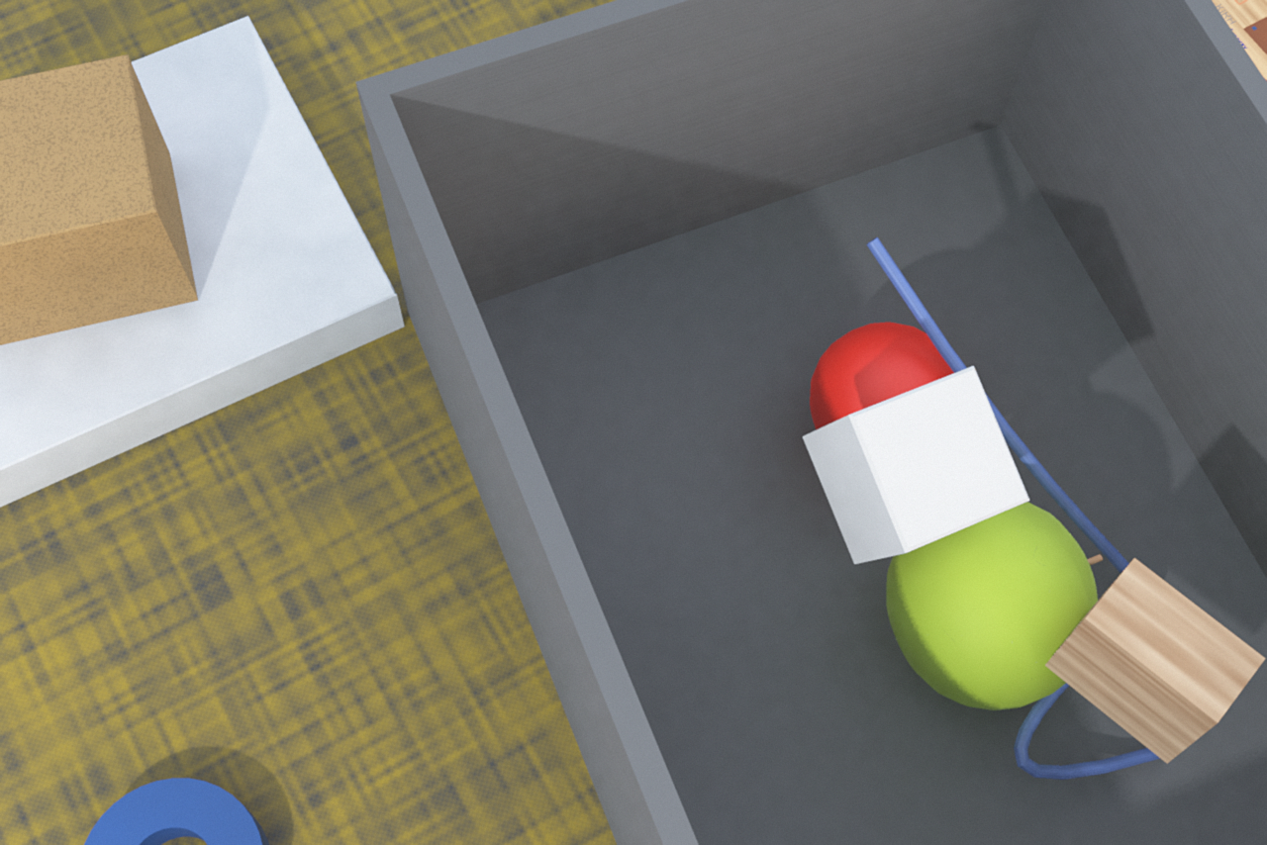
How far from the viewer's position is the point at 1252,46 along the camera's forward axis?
5.325ft

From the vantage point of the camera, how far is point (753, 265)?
74.0 cm

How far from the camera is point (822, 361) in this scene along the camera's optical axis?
0.671 m

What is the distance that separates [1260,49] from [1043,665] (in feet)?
3.989

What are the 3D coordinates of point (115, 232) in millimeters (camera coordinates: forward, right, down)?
(635, -200, -74)

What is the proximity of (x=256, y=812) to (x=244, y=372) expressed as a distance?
0.182 m

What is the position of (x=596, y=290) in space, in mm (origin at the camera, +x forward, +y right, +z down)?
(733, -17, -59)

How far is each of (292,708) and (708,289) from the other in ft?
0.837

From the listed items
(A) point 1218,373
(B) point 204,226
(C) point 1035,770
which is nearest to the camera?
(C) point 1035,770

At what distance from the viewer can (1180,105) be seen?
623 mm

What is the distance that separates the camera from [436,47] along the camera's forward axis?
0.789m

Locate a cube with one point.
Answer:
(916, 467)

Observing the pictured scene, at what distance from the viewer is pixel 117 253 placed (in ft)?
2.127

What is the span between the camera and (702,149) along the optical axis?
688mm

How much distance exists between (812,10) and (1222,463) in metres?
0.255

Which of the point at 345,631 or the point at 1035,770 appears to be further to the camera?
the point at 345,631

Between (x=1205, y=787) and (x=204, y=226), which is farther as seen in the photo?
(x=204, y=226)

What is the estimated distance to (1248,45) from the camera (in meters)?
1.624
